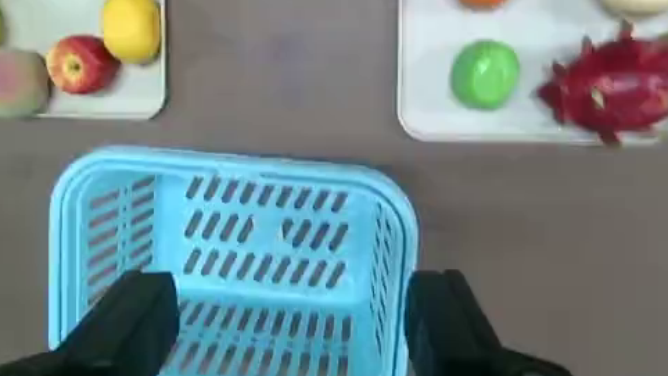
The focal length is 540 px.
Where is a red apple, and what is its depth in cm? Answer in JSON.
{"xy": [81, 63], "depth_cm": 58.3}
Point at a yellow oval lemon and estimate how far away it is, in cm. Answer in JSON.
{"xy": [129, 17], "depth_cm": 56.9}
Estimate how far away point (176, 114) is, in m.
0.634
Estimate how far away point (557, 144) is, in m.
0.600
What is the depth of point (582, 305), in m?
0.614
